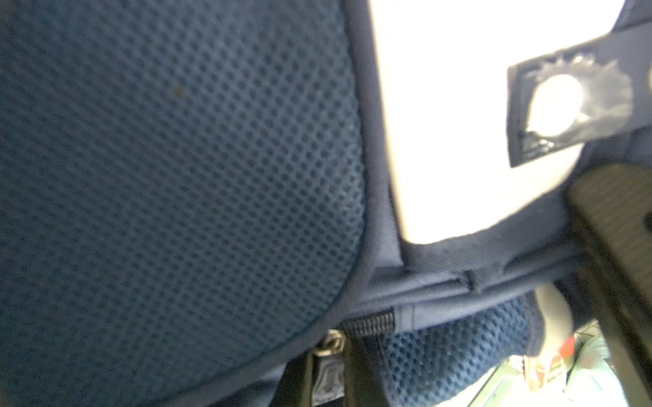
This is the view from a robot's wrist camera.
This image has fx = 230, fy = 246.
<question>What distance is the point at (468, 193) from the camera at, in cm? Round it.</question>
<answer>6 cm.</answer>
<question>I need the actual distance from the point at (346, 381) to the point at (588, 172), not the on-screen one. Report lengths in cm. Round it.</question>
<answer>9 cm.</answer>
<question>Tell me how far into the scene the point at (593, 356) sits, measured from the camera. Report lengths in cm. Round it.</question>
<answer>24 cm.</answer>
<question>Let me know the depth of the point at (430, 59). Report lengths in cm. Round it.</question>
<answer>5 cm.</answer>
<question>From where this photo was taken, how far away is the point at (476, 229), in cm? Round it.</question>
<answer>7 cm.</answer>
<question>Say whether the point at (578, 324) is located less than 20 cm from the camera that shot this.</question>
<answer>Yes.</answer>
